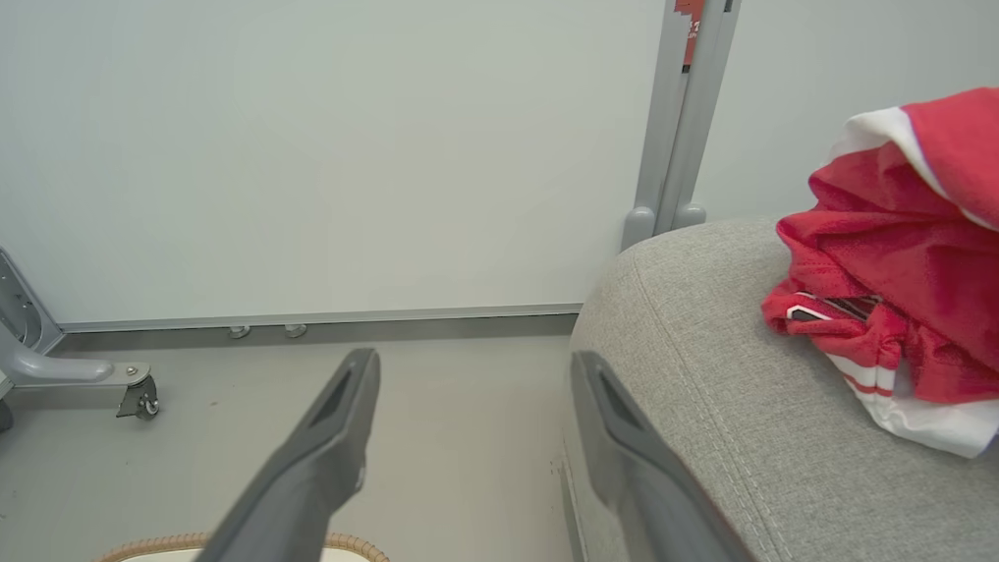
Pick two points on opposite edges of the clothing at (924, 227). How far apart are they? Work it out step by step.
Actual span: about 13.8 cm
Edge pixels: (924, 103), (924, 443)
Apparent span = 443 - 103 = 340 px
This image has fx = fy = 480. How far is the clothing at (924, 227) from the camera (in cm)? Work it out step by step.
Distance = focal length * actual span / apparent span = 480 * 13.8 / 340 = 19.5 cm
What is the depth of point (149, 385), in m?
0.706
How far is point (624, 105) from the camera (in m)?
0.568
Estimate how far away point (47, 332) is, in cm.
77.8
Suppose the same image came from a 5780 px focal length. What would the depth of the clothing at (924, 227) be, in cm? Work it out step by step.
Distance = focal length * actual span / apparent span = 5780 * 13.8 / 340 = 234.6 cm
